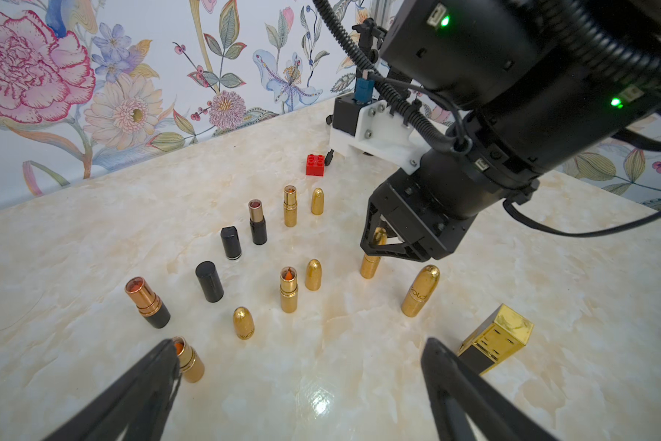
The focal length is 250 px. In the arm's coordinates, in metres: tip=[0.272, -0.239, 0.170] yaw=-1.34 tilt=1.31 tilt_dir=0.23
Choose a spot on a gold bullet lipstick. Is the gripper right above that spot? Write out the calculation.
Gold bullet lipstick: pixel (369, 267)
Where the gripper would land: (296, 437)
Gap right in the picture: about 0.085 m
Gap up in the picture: about 0.142 m
Picture right, in the arm's axes = (cos(yaw), sin(yaw)) = (cos(-1.34), sin(-1.34)) = (0.229, -0.973)
Picture up, in the arm's axes = (-sin(yaw), cos(yaw)) = (0.973, 0.229)
Move = gap right * picture right + gap up * picture up = 0.085 * (0.229, -0.973) + 0.142 * (0.973, 0.229) = (0.158, -0.050) m
Goal = tip + move = (0.272, -0.239) + (0.158, -0.050) = (0.430, -0.289) m
Distance to move = sqrt(0.158^2 + (-0.050)^2) = 0.166 m
Lined up (within 0.02 m)? 0.166 >= 0.02, so no
